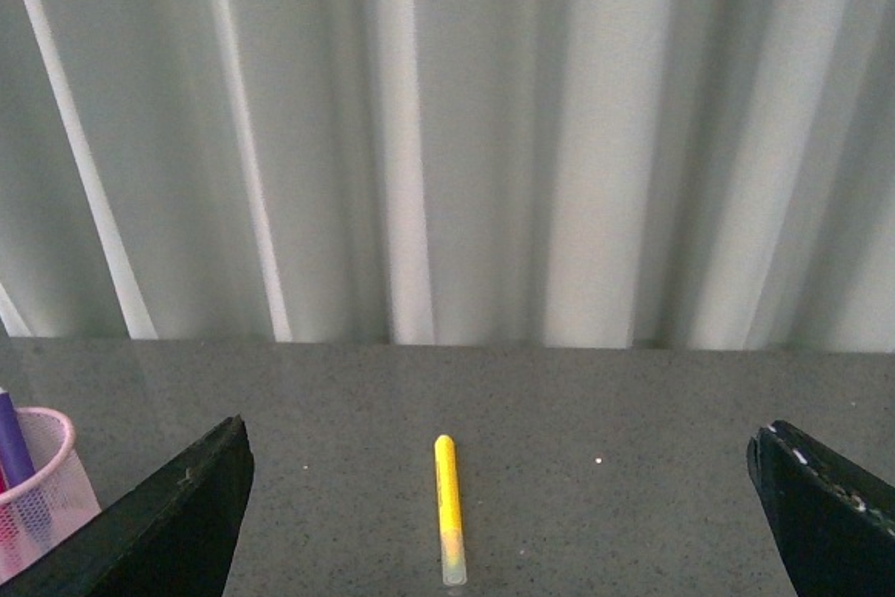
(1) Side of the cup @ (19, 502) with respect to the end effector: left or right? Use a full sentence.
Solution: The cup @ (19, 502) is positioned to the gripper's left.
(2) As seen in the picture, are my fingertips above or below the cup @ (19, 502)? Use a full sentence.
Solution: The fingertips appear above the cup @ (19, 502) in the picture.
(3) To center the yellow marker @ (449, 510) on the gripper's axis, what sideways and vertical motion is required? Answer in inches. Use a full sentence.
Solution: The in-plane displacement from the gripper axis to the yellow marker @ (449, 510) amounts to 0.1 inches to the left and 11.1 inches down.
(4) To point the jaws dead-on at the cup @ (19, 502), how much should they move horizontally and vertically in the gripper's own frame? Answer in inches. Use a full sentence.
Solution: To line the gripper up with the cup @ (19, 502) in its own frame, it should move 9.6 inches to the left and 7.7 inches down.
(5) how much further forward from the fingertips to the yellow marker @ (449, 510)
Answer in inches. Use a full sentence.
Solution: Along the gripper's pointing direction, the yellow marker @ (449, 510) lies ahead of the fingertips by 9.1 inches.
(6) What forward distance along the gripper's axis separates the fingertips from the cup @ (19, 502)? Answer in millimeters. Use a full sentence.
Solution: Along the gripper's pointing direction, the cup @ (19, 502) lies ahead of the fingertips by 160 millimeters.
